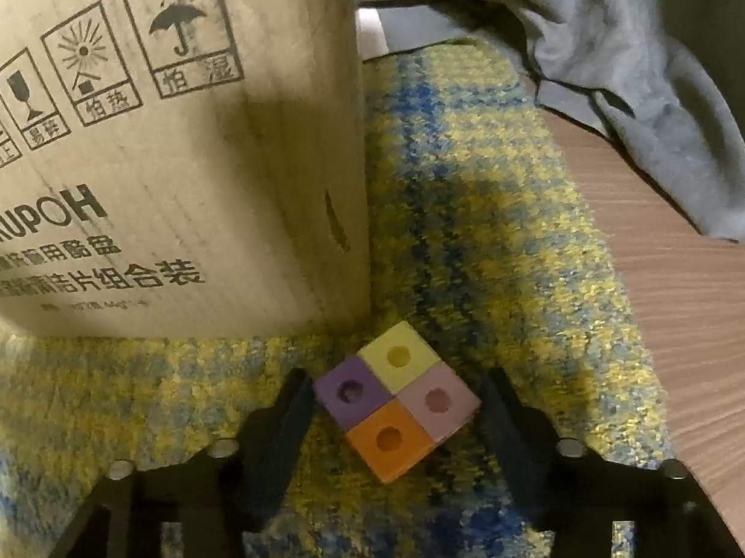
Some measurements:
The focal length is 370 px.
- If the small four-coloured block @ (x=395, y=400) rested centered on top of the colored block @ (x=388, y=439), would it hide the colored block @ (x=388, y=439) from a camera looking straight down?
= yes
- Suppose the picture is rotated 270 degrees counterclockwise. Is the cardboard box @ (x=136, y=133) then in the top or bottom half?
= top
- Pushing the cardboard box @ (x=136, y=133) leftward: does that bring it nearer the image centre?
= no
